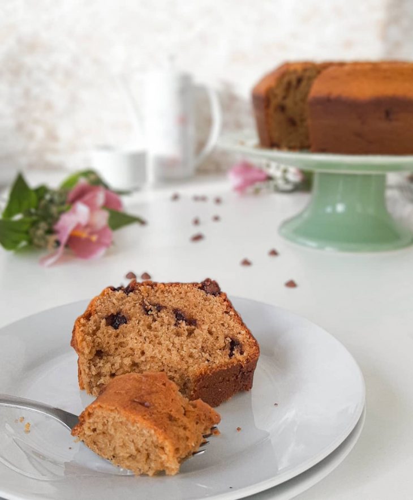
Okay, and how long is the pink flower at (85, 223)? Answer: 0.10m, roughly.
So how far away from us is the white pitcher at (171, 123) in this picture? Answer: Looks like 1.30m.
Any idea how wide the white pitcher at (171, 123) is? Answer: Roughly 0.13m.
how far between the pink flower at (85, 223) and the small white cup at (120, 166) Answer: Roughly 0.32m.
From end to end, how long is the pitcher handle at (213, 125)? Answer: About 0.12m.
Next: overall length of the small white cup at (120, 166). Answer: About 0.09m, I think.
